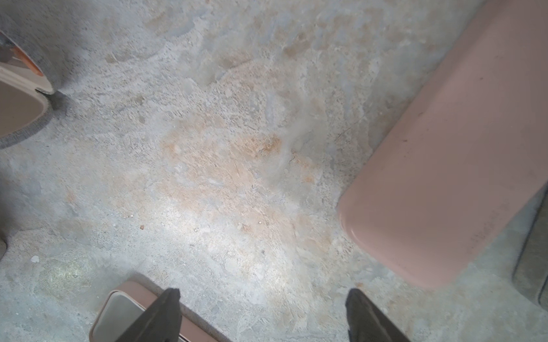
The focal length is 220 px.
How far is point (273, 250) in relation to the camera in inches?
6.77

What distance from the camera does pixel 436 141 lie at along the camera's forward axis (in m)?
0.122

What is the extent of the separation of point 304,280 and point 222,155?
11.1 cm

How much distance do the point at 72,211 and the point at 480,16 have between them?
0.324 meters

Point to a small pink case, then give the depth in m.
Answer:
(120, 314), 0.179 m

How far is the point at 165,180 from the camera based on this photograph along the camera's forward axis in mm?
172

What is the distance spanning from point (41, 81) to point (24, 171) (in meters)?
0.087

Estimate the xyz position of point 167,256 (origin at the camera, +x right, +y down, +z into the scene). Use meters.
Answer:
(-0.091, 0.068, 0.182)

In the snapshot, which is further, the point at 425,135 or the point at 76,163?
the point at 76,163

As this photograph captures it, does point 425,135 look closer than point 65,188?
Yes

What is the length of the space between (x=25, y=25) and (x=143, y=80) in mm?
110

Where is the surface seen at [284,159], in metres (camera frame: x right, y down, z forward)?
(0.007, -0.008, 0.160)

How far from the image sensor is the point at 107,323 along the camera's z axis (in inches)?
7.19

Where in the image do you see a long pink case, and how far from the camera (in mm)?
(458, 155), 121 mm

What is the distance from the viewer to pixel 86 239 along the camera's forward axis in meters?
0.187

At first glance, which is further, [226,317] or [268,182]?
[226,317]

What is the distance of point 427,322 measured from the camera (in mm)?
169

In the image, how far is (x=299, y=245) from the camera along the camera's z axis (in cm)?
16.9

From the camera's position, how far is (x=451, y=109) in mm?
120
